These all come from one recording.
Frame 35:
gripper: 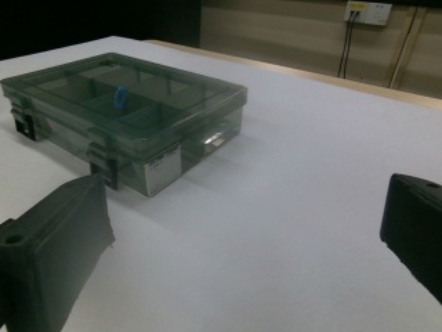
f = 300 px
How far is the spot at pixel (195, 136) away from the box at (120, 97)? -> 9.8 centimeters
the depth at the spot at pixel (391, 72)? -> 134.8 centimeters
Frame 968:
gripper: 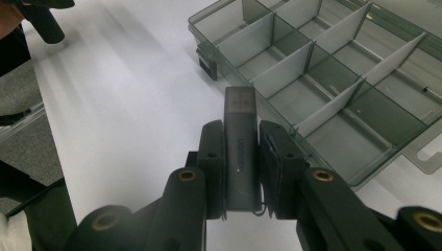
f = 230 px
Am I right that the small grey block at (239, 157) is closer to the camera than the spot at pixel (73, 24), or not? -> yep
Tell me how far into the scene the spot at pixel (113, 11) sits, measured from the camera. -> 30.8 centimeters
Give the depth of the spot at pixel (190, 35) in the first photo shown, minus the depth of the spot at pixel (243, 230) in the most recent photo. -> 126.2 centimeters
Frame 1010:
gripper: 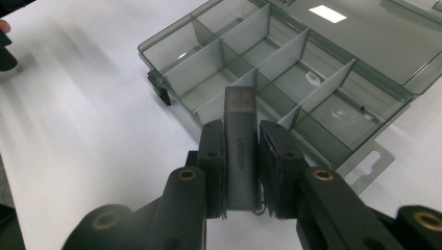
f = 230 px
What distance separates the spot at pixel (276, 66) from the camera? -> 20.9 centimeters
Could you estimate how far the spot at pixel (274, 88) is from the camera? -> 17.9 centimeters
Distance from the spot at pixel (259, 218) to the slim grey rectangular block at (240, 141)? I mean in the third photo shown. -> 10.5 centimeters
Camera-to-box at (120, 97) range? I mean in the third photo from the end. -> 27.6 centimeters
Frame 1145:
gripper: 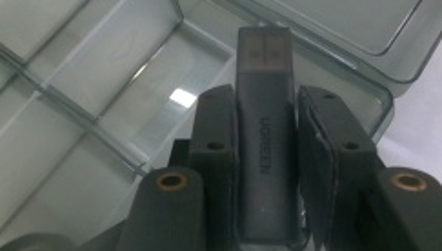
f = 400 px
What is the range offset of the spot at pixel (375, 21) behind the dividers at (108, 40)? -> 2.3 centimeters
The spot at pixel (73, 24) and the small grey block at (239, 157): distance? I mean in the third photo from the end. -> 33.7 centimeters
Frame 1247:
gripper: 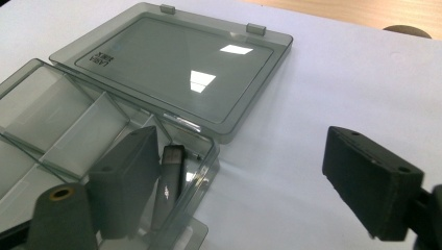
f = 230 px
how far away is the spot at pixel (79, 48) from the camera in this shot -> 23.8 centimeters
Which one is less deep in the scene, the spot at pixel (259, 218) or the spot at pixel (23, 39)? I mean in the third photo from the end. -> the spot at pixel (259, 218)
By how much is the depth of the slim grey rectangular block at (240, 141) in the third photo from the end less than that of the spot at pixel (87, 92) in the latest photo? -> 10.9 centimeters
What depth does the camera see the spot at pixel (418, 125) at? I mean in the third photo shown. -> 19.0 centimeters
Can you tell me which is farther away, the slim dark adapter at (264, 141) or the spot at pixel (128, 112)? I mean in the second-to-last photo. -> the spot at pixel (128, 112)
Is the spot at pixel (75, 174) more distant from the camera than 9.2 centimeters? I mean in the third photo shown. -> yep
